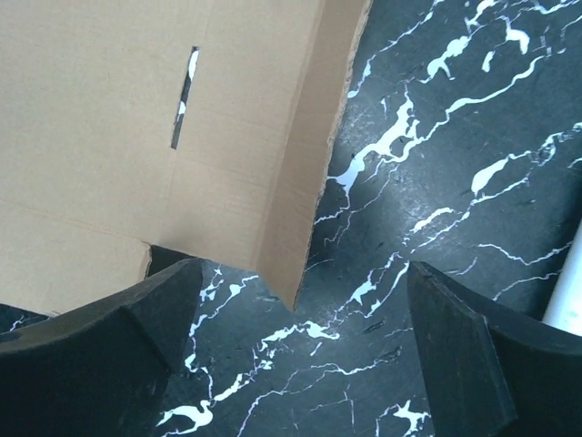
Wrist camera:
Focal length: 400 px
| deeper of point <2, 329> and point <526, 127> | point <2, 329> |
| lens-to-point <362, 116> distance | 0.228 metres |
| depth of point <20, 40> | 0.243 metres |
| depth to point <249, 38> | 0.228 metres |
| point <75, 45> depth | 0.240 metres |
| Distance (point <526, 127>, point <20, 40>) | 0.300 metres |
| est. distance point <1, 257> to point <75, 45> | 0.140 metres |
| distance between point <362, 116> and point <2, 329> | 0.271 metres |
